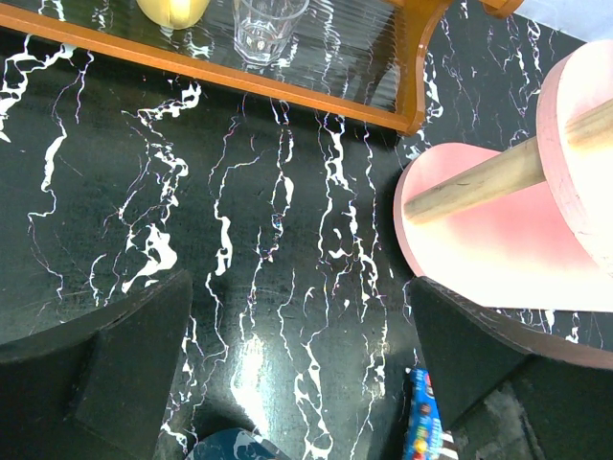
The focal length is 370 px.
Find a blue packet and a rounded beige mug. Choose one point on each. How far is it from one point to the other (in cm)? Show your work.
Blue packet: at (424, 438), depth ~ 31.7 cm
Rounded beige mug: at (188, 14), depth ~ 31.8 cm
Gap in the image plane ~ 41.7 cm
Depth gap = 31.8 - 31.7 = 0.1 cm
Straight-line distance = sqrt(gap in the image plane**2 + depth gap**2) = sqrt(41.7**2 + 0.1**2) = 41.7 cm
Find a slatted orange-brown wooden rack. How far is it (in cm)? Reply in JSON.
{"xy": [351, 62], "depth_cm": 42.1}
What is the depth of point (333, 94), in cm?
40.3
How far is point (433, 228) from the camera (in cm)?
37.3
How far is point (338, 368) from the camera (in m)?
0.337
